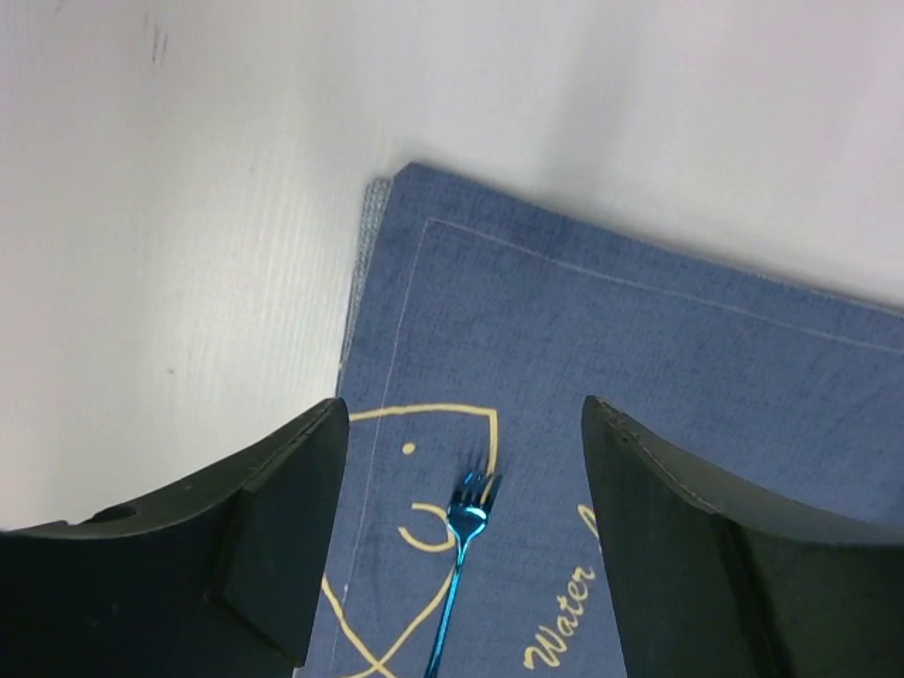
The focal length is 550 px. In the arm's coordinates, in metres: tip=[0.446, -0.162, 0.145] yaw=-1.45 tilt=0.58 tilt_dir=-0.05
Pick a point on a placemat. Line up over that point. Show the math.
Placemat: at (506, 310)
Spot straight below the gripper: (439, 304)
Gap right in the image ~ 0.033 m
Gap up in the image ~ -0.004 m
Image right, in the arm's axes = (cos(yaw), sin(yaw)) = (cos(-1.45), sin(-1.45)) = (0.121, -0.993)
Image up, in the arm's axes = (-sin(yaw), cos(yaw)) = (0.993, 0.121)
Move = gap right * image right + gap up * image up = 0.033 * (0.121, -0.993) + (-0.004) * (0.993, 0.121) = (0.000, -0.033) m
Target = tip + move = (0.446, -0.162) + (0.000, -0.033) = (0.446, -0.195) m
Distance to move = sqrt(0.000**2 + (-0.033)**2) = 0.033 m
Lined up before moving (within 0.02 m)? 0.033 >= 0.02, so no
